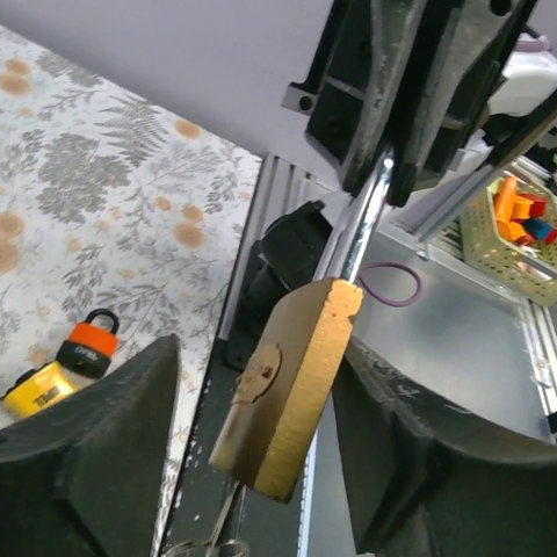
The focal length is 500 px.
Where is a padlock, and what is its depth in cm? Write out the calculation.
Pixel: (84, 356)
Opposite edges: (72, 331), (113, 352)
Span in the image = sqrt((113 - 72)**2 + (352 - 331)**2) = 46 px
True span ~ 4.2 cm
Depth = focal length * true span / span in the image = 500 * 4.2 / 46 = 45.7 cm
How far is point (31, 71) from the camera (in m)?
0.671
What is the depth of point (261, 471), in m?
0.101
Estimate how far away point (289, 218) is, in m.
0.494
